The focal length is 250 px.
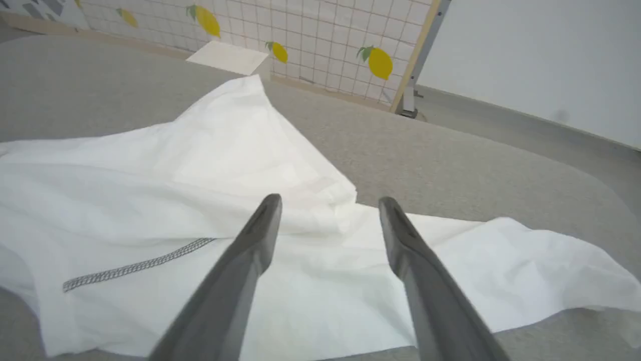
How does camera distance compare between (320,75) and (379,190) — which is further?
(320,75)

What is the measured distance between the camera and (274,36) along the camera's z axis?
30.71 inches

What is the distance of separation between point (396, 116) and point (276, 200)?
0.952 feet

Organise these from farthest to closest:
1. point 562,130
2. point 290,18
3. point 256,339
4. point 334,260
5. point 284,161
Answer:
point 562,130 → point 290,18 → point 284,161 → point 334,260 → point 256,339

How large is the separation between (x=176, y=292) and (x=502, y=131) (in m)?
1.17

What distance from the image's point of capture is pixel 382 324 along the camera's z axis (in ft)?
0.60

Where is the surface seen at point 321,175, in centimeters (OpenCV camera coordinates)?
(0.1, -0.3, 22.4)

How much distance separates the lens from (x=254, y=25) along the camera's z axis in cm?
77.1

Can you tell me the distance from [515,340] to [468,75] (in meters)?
0.94

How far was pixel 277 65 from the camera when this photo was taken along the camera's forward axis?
2.804ft

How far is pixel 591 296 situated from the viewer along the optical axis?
216 millimetres

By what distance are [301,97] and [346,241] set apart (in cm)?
22.5

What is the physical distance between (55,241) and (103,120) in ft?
0.49

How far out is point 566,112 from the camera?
0.88m

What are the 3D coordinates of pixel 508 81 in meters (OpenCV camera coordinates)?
(0.667, -0.348, 0.861)

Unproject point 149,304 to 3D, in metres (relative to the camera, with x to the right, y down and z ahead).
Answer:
(-0.119, 0.087, 0.167)

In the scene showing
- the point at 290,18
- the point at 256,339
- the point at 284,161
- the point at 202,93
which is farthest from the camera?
the point at 290,18

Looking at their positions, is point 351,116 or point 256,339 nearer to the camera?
point 256,339

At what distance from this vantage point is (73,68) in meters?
0.33

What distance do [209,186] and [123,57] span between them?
0.32 metres

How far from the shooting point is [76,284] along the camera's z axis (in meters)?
0.17

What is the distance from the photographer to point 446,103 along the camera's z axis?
3.247 feet

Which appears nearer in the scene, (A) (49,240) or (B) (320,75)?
(A) (49,240)
